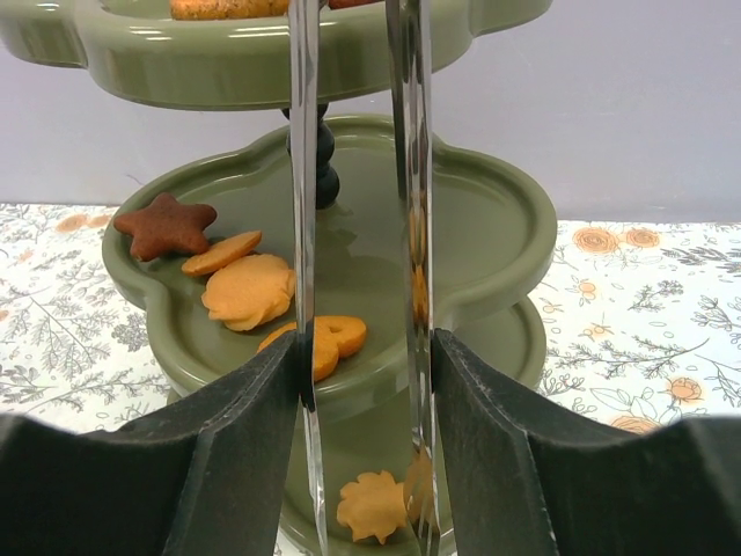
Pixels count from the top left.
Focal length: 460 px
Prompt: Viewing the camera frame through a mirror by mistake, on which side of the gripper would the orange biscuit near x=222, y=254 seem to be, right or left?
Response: right

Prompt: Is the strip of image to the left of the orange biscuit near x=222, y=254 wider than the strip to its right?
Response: no

